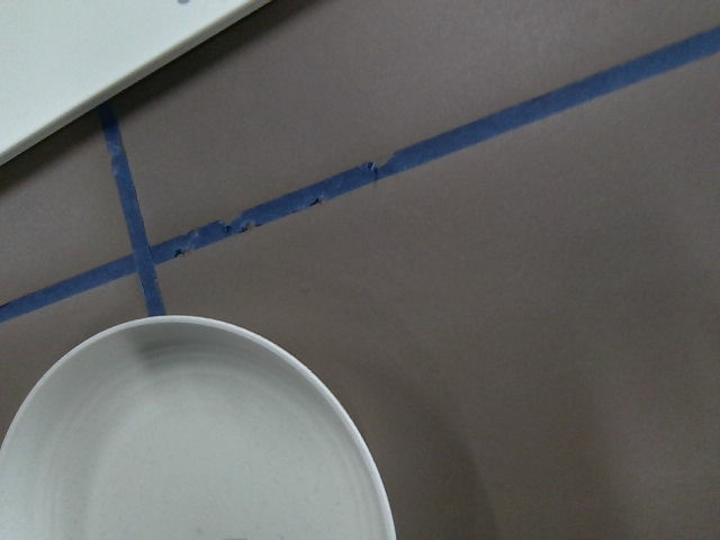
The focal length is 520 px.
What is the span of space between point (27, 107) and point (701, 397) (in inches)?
14.25

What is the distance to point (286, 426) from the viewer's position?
238mm

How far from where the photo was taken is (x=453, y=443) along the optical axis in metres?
0.224

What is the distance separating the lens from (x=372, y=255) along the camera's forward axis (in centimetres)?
23.9

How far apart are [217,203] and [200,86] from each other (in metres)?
0.062

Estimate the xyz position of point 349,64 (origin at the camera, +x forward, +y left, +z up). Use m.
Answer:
(0.247, 0.006, 0.097)

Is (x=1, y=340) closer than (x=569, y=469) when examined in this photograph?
No

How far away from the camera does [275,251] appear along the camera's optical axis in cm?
25.1

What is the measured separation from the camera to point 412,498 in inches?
8.94

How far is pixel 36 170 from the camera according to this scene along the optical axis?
0.290m

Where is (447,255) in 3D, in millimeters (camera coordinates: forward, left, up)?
(230, -38, 5)

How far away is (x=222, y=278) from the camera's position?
25.7 centimetres

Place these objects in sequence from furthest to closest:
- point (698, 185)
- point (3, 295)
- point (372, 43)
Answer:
point (3, 295) > point (372, 43) > point (698, 185)

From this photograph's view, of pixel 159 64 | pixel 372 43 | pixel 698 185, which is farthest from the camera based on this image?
pixel 159 64

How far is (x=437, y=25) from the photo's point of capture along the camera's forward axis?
23.8 cm

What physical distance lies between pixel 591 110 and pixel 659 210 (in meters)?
0.050

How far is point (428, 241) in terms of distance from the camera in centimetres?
23.3

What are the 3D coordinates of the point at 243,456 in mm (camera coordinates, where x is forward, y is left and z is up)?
(244, 55, -88)

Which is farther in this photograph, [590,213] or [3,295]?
[3,295]

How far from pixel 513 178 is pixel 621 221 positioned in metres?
0.047

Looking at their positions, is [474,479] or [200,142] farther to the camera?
[200,142]

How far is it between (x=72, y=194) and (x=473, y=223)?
0.702 feet

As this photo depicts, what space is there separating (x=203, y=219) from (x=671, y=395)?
8.76 inches
